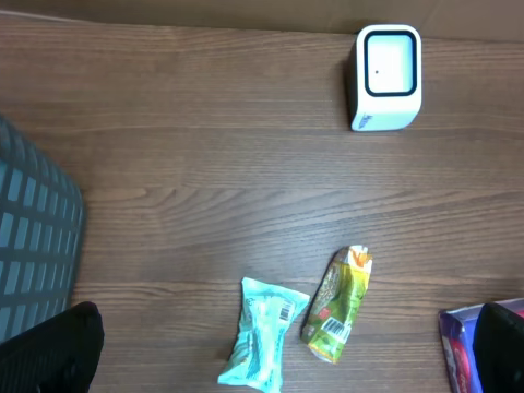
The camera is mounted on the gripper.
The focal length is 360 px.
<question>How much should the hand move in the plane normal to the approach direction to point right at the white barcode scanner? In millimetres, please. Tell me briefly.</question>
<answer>Roughly 132 mm to the right and 18 mm up.</answer>
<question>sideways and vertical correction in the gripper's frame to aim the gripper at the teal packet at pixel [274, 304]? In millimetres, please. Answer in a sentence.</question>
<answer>The alignment correction needed for the teal packet at pixel [274, 304] in the tool frame is 11 mm to the left and 234 mm down.</answer>
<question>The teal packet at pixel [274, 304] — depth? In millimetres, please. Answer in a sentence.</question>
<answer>It's roughly 432 mm from the lens.</answer>
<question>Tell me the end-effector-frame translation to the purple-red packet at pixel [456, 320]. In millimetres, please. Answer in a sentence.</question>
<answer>The fingertips will meet the purple-red packet at pixel [456, 320] after a gripper-frame move of 214 mm to the right, 254 mm down and 253 mm forward.</answer>
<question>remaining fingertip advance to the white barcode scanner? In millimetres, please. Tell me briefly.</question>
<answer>Roughly 423 mm.</answer>
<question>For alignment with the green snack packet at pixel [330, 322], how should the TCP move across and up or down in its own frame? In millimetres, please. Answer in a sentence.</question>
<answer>To center the green snack packet at pixel [330, 322] on the tool axis, the gripper moves 54 mm to the right and 238 mm down.</answer>
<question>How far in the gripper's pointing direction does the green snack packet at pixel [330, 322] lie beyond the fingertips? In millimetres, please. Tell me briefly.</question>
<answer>234 mm in the pointing direction.</answer>
